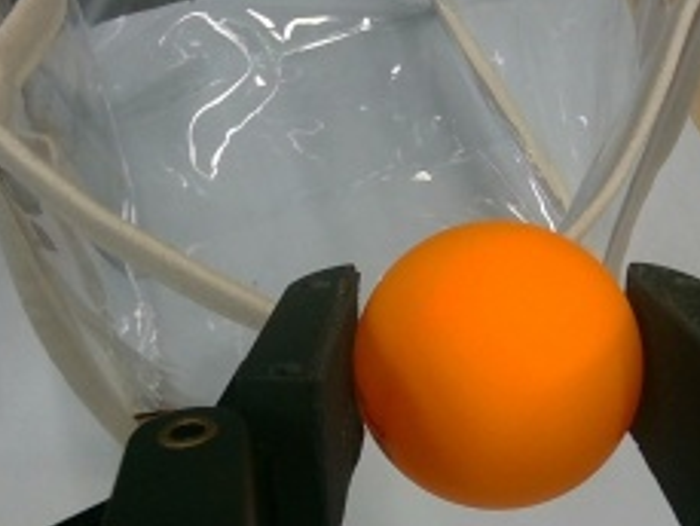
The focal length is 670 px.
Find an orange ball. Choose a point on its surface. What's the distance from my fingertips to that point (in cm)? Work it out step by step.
Where the fingertips would meet: at (497, 371), depth ≈ 11.2 cm
Orange ball: at (499, 365), depth ≈ 9.0 cm
Forward = object depth − fingertip depth = 9.0 − 11.2 = -2.2 cm
Right of the fingertips ≈ -0.1 cm
Down from the fingertips ≈ -0.2 cm
Straight-line distance = √(forward² + right² + down²) = √((-2.2)² + (-0.1)² + (-0.2)²) = 2.2 cm
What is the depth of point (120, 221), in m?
0.120
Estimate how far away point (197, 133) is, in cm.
36.8
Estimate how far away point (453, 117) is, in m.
0.375
